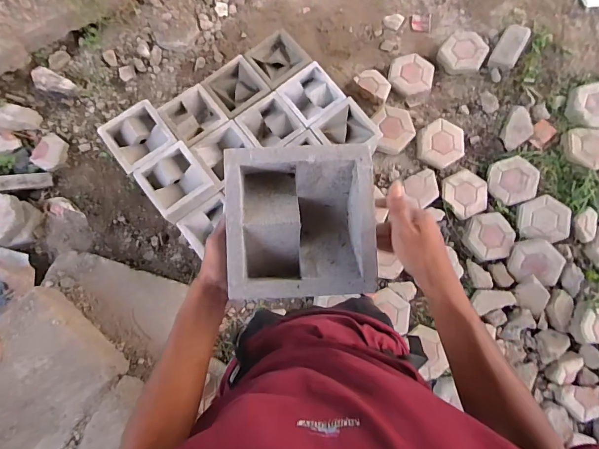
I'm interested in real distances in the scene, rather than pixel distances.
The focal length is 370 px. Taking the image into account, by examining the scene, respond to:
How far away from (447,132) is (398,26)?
0.622m

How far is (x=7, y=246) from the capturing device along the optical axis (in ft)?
4.737

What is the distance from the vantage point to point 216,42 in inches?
69.25

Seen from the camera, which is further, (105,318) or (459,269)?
(459,269)

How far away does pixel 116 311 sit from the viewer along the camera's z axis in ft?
4.595

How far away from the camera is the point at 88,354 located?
3.923 feet

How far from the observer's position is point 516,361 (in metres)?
1.555

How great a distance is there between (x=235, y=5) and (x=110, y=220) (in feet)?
3.899

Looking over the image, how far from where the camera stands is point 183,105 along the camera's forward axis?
55.50 inches

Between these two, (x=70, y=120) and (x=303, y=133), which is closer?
(x=303, y=133)

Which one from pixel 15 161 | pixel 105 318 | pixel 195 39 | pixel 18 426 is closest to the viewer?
pixel 18 426

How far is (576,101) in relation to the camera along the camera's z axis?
5.264ft

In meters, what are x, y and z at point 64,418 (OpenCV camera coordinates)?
(-0.740, 0.611, 1.153)

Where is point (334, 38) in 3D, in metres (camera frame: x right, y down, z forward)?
(0.175, -0.925, 1.815)

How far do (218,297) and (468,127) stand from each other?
1573 mm

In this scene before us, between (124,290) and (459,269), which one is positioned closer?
(124,290)

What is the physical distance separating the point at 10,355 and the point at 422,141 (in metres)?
1.733

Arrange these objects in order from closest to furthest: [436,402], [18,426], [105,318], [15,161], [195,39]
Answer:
[436,402] < [18,426] < [105,318] < [15,161] < [195,39]

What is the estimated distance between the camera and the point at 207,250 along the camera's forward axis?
523mm

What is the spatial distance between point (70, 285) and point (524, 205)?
74.93 inches

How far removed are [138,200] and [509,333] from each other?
5.564 feet

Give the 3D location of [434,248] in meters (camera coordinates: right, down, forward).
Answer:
(0.160, 0.028, 0.432)

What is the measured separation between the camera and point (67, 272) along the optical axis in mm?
1420
